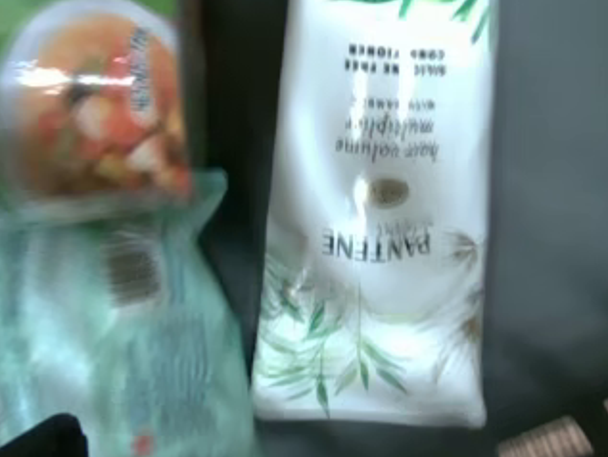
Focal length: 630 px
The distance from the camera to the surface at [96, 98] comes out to 126 mm.
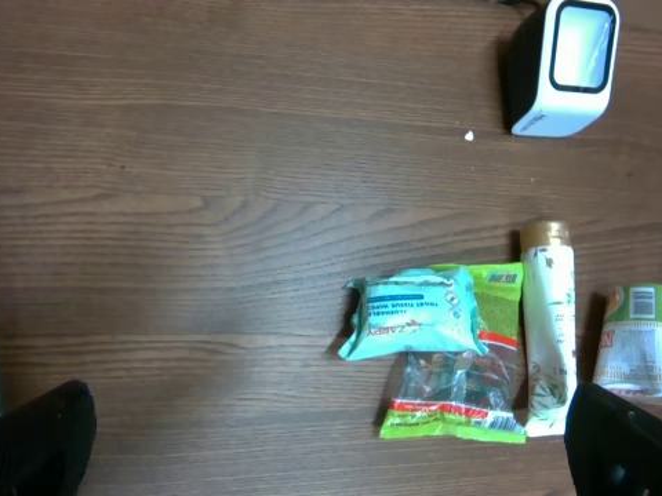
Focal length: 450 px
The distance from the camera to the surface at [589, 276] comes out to 503 mm.
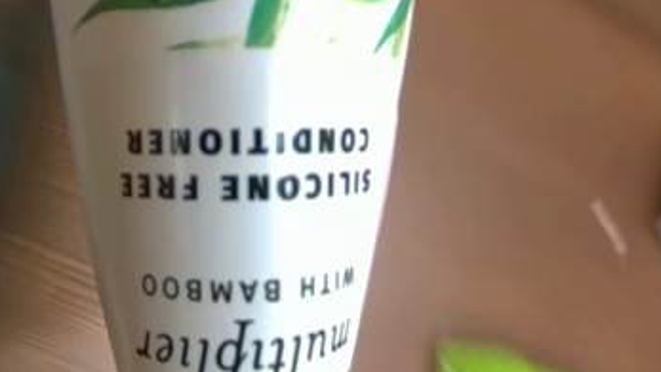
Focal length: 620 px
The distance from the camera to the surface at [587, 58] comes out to 575 mm.
